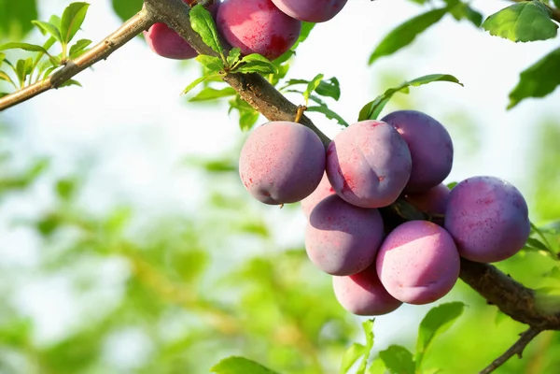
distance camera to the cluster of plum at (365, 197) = 506 mm
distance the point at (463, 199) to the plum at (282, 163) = 105 mm
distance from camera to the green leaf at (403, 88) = 539 mm
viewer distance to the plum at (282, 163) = 499 mm
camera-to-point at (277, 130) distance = 503 mm
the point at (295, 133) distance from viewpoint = 501 mm
